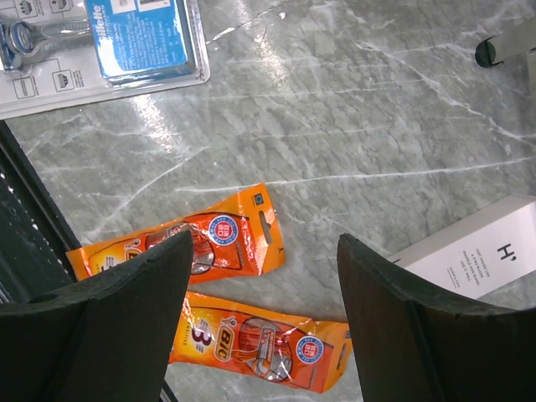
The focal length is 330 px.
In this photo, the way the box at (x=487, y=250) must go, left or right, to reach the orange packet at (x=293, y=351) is left.
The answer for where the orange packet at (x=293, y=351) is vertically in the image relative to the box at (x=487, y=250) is down.
